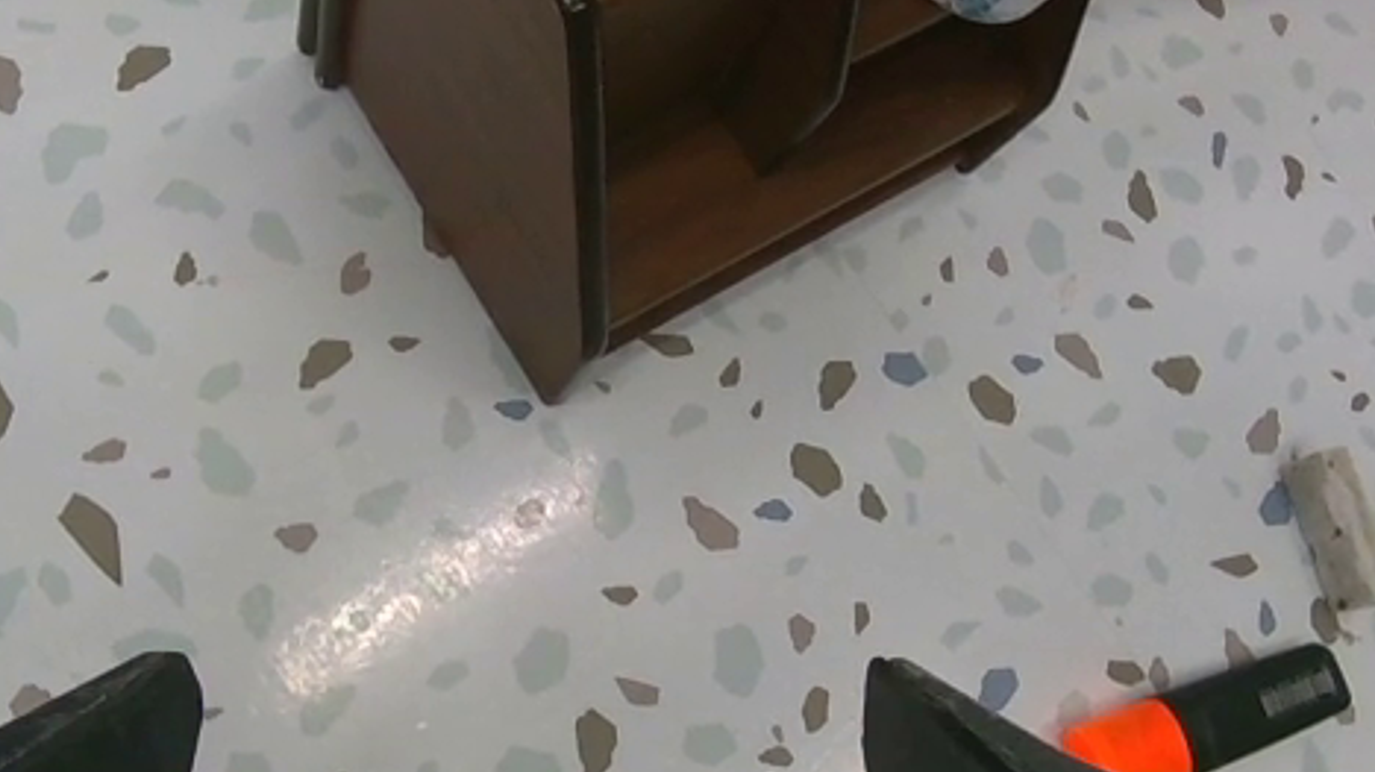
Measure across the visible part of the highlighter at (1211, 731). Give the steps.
True span ≈ 2.5 cm
Endpoints: (1194, 685), (1223, 765)
Span in the image = √((1223 - 1194)² + (765 - 685)²) = 85 px
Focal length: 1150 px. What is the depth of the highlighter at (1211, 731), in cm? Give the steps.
Distance = focal length × true span / span in the image = 1150 × 2.5 / 85 = 33.8 cm
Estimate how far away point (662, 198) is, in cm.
31.9
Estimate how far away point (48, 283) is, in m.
0.32
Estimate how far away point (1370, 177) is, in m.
0.45
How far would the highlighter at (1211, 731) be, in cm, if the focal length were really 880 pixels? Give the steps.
Distance = focal length × true span / span in the image = 880 × 2.5 / 85 = 25.9 cm
